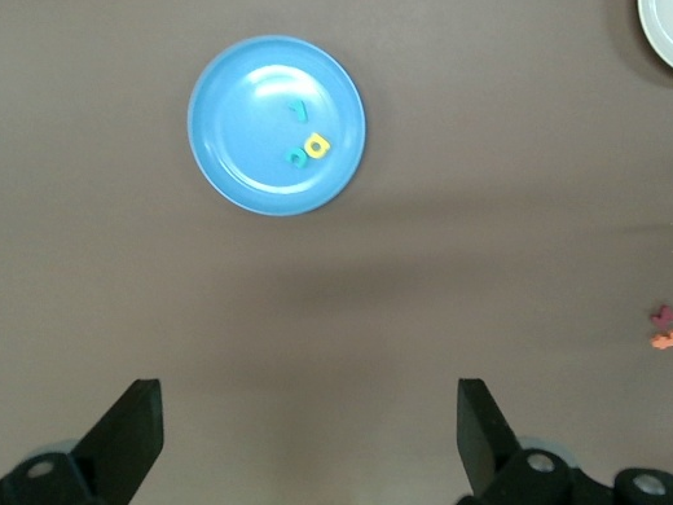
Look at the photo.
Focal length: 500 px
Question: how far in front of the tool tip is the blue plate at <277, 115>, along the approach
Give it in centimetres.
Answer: 42.0 centimetres more.

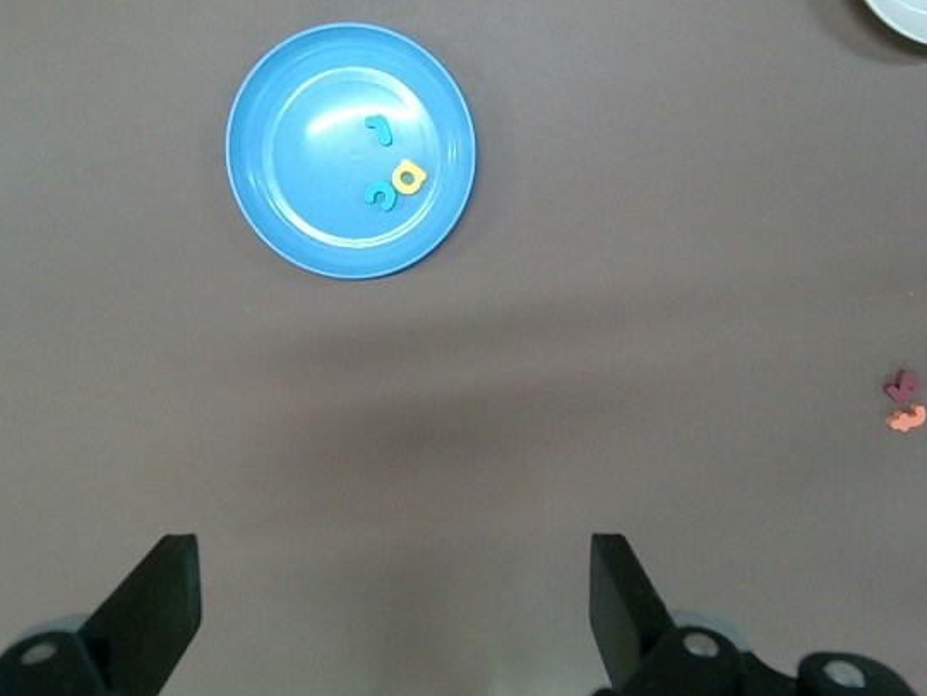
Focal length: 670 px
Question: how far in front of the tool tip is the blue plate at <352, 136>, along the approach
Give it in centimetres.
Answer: 38.9 centimetres more.

